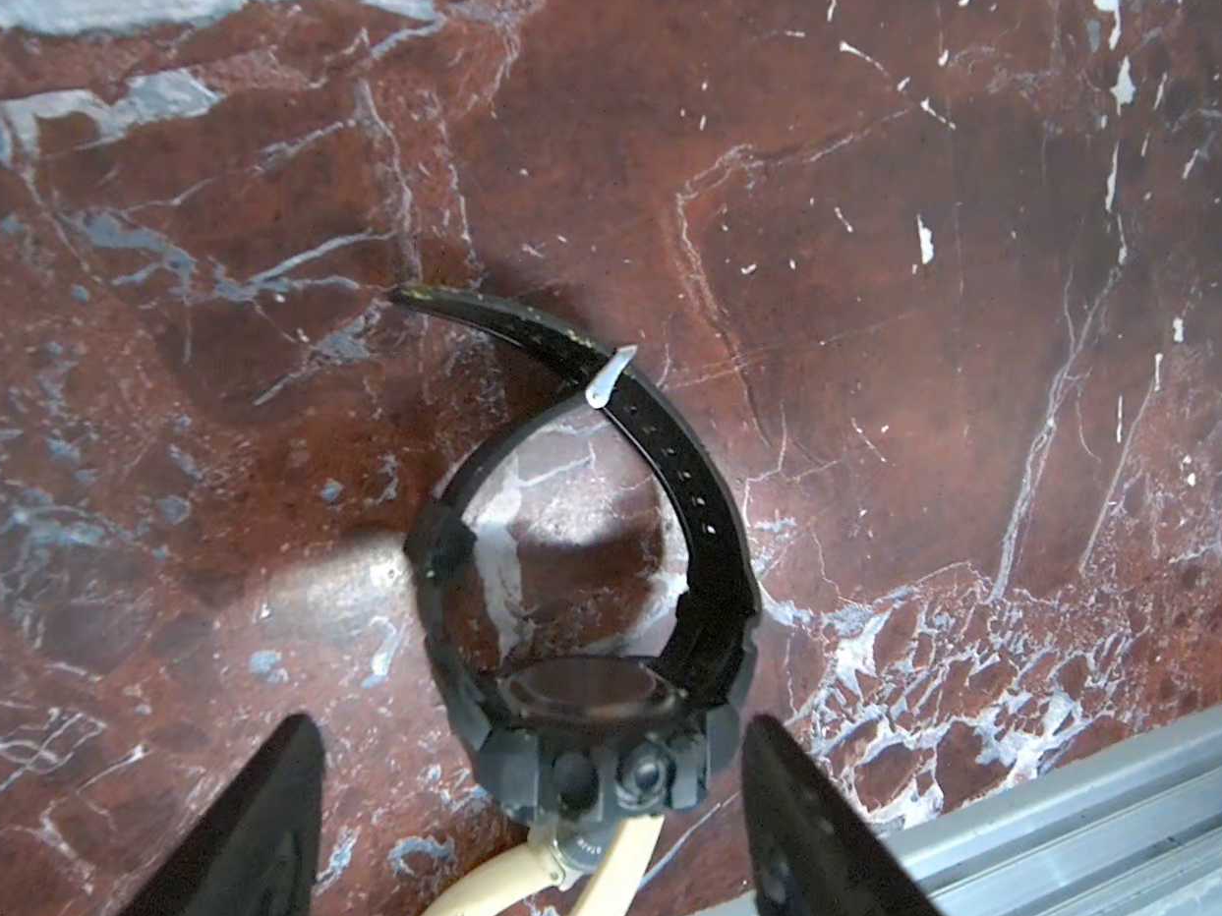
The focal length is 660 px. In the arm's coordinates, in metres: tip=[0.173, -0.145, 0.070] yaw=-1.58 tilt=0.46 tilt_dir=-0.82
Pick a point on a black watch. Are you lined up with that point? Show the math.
Black watch: at (586, 744)
Spot straight below the gripper: (449, 571)
Error right in the image ≈ 0.015 m
Error up in the image ≈ -0.014 m
Image right, in the arm's axes = (cos(yaw), sin(yaw)) = (cos(-1.58), sin(-1.58)) = (-0.009, -1.000)
Image up, in the arm's axes = (-sin(yaw), cos(yaw)) = (1.000, -0.009)
Move = error right * image right + error up * image up = 0.015 * (-0.009, -1.000) + (-0.014) * (1.000, -0.009) = (-0.014, -0.015) m
Target = tip + move = (0.173, -0.145) + (-0.014, -0.015) = (0.159, -0.160) m
Length of the move = sqrt((-0.014)^2 + (-0.015)^2) = 0.021 m
Lined up (within 0.02 m)? 0.021 >= 0.02, so no
